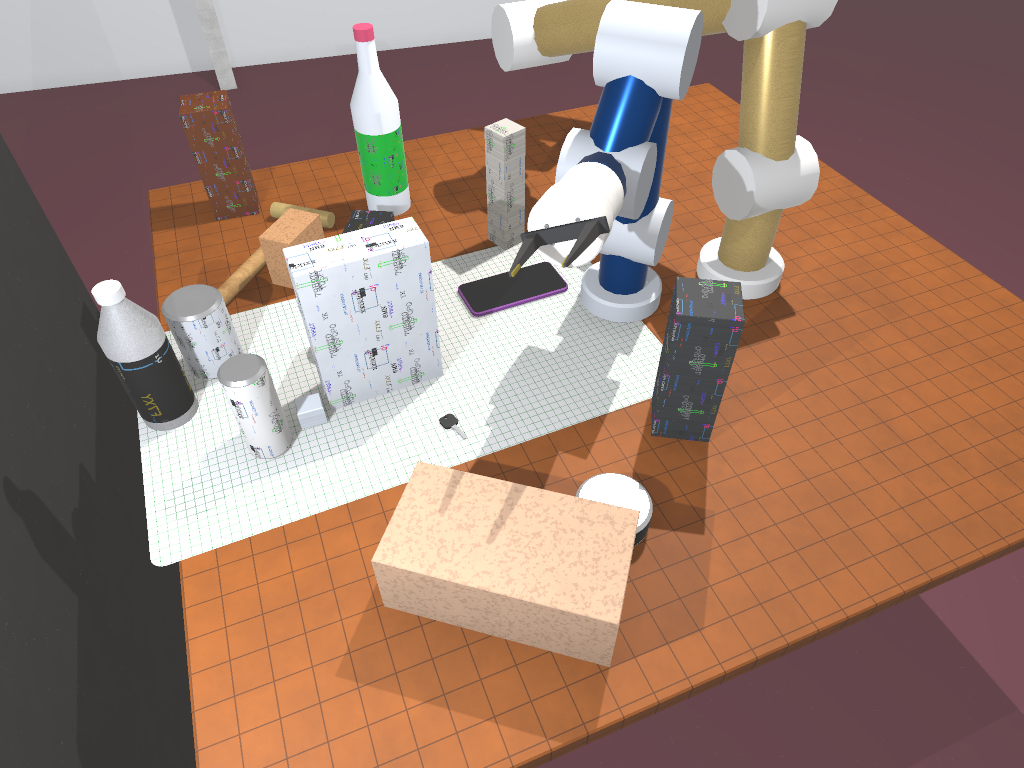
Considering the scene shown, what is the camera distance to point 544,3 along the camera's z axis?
3.594 ft

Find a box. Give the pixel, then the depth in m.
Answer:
(508, 561), 0.657 m

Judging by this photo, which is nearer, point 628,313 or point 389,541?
point 389,541

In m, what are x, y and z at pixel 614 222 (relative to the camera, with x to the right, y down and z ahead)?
(0.137, -0.215, 0.939)

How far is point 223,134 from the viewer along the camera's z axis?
1130 mm

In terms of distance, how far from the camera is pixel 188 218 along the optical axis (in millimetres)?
1233

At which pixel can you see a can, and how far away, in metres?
(201,328), 0.891 metres

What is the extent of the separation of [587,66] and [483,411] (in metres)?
3.098

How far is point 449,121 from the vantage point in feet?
10.204

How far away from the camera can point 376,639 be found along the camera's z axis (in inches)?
27.59

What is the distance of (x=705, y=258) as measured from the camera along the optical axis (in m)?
1.082

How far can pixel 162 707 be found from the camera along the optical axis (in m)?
1.124

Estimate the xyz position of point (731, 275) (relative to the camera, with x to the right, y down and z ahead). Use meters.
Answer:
(0.328, -0.162, 1.052)

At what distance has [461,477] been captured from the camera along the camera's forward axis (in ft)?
2.379

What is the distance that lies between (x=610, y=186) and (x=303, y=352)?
1.622 feet

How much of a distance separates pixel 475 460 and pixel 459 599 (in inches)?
8.69

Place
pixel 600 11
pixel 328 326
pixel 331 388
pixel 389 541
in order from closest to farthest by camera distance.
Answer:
pixel 389 541 < pixel 328 326 < pixel 331 388 < pixel 600 11

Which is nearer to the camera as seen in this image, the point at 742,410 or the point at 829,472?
the point at 829,472

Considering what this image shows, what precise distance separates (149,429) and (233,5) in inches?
126.05
